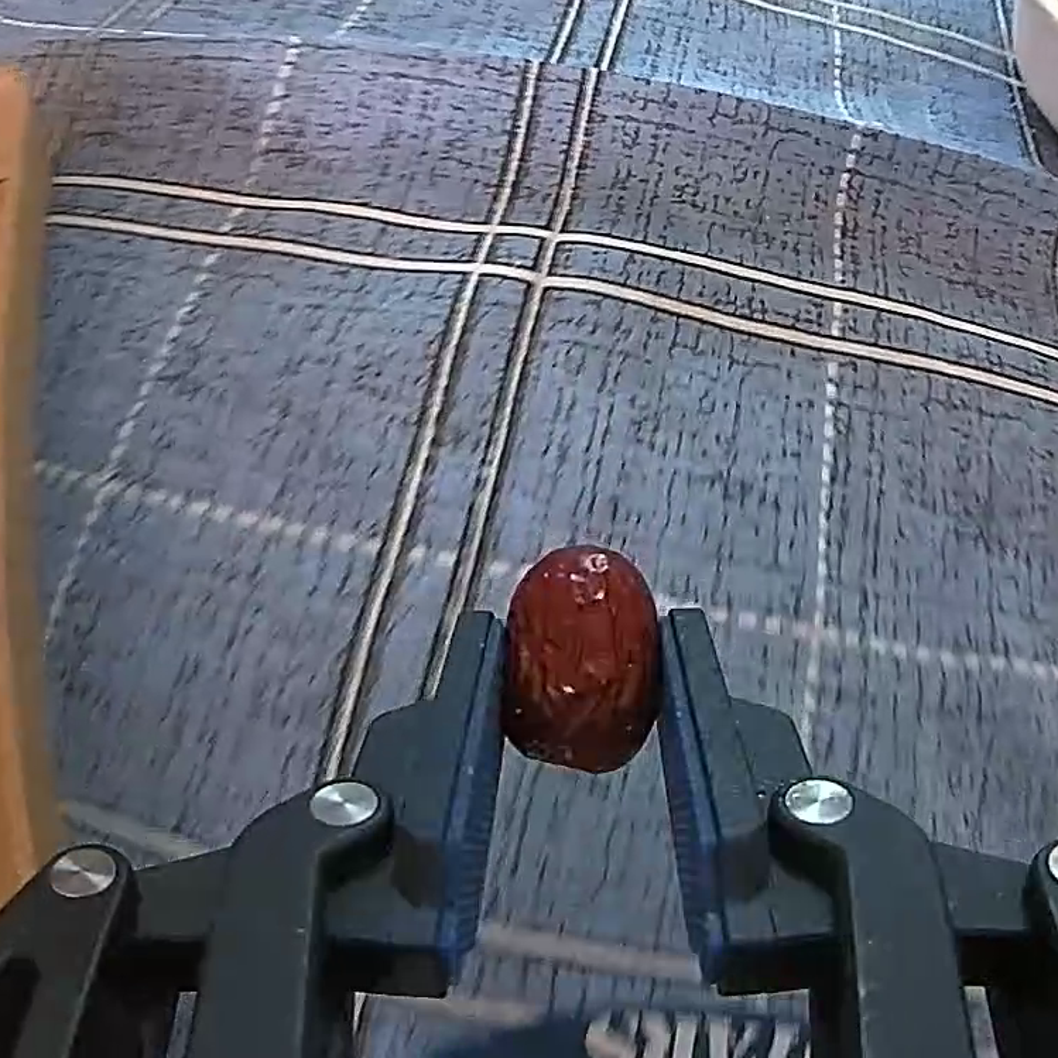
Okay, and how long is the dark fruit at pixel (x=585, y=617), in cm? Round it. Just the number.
3

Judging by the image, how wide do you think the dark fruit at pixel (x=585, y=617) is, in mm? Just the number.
20

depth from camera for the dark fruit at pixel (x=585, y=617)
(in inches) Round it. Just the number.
4

